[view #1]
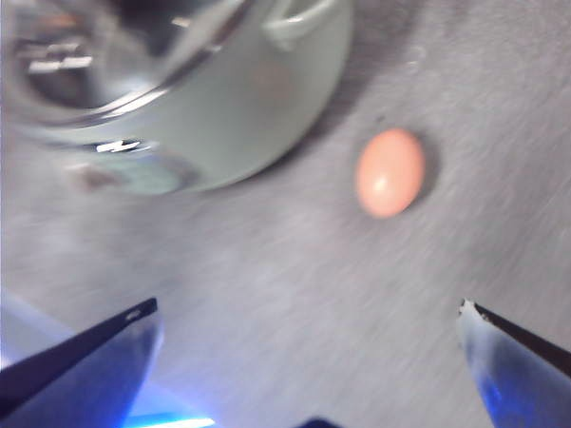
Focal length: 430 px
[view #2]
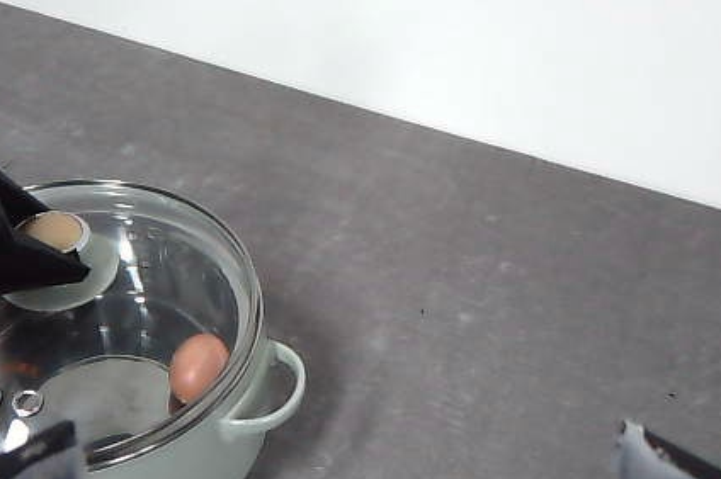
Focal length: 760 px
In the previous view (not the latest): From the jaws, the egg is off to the right as seen in the photo.
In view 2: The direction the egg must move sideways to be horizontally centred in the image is right.
